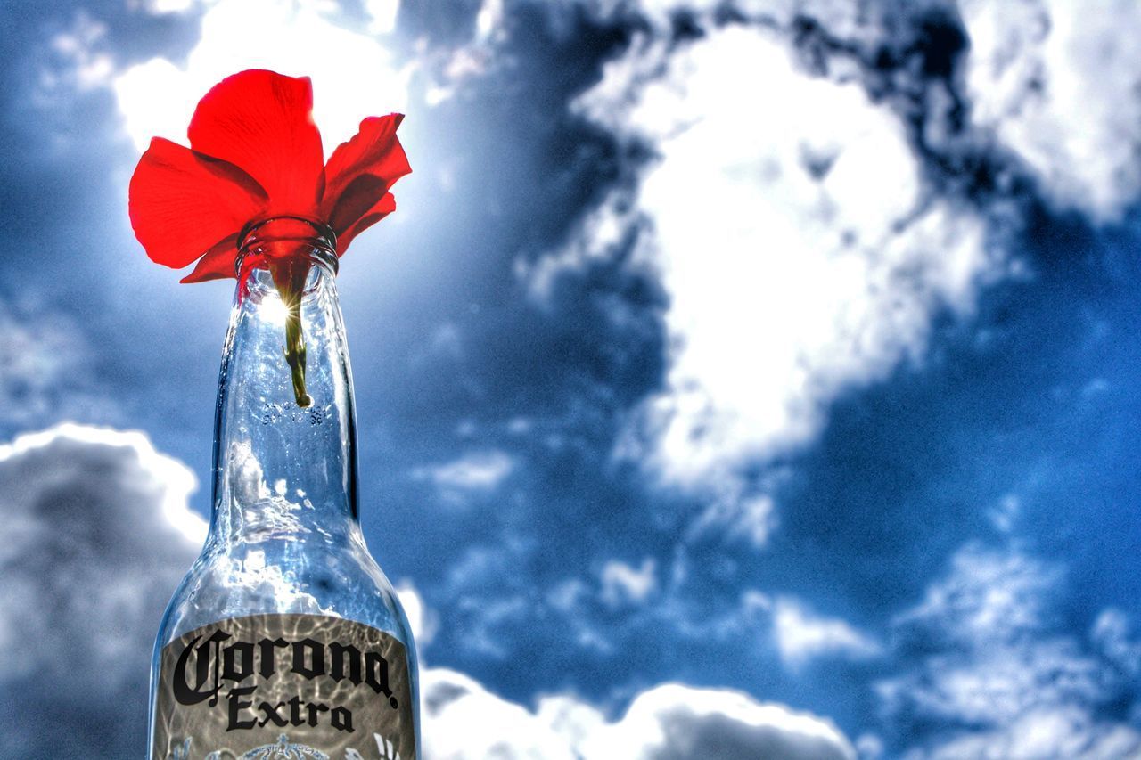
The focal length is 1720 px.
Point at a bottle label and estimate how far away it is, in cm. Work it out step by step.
Pixel: (283, 693)
Edges: (158, 693), (411, 693)
Span in pixels = 411 - 158 = 253 px
Real span: about 5.6 cm
Depth = focal length * real span / span in pixels = 1720 * 5.6 / 253 = 38.1 cm
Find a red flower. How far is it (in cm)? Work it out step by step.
Pixel: (258, 174)
Edges: (130, 206), (399, 142)
Span in pixels = sqrt((399 - 130)^2 + (206 - 142)^2) = 277 px
Real span: about 6.8 cm
Depth = focal length * real span / span in pixels = 1720 * 6.8 / 277 = 42.2 cm
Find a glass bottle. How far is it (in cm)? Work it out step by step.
Pixel: (285, 545)
Edges: (285, 216), (285, 755)
Span in pixels = 755 - 216 = 539 px
Real span: about 12.8 cm
Depth = focal length * real span / span in pixels = 1720 * 12.8 / 539 = 40.8 cm
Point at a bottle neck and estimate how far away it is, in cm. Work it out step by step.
Pixel: (269, 411)
Edges: (283, 536), (288, 240)
Span in pixels = sqrt((288 - 283)^2 + (536 - 240)^2) = 296 px
Real span: about 7.3 cm
Depth = focal length * real span / span in pixels = 1720 * 7.3 / 296 = 42.4 cm
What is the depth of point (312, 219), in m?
0.42
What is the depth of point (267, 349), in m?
0.42
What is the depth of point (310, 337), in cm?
42.4
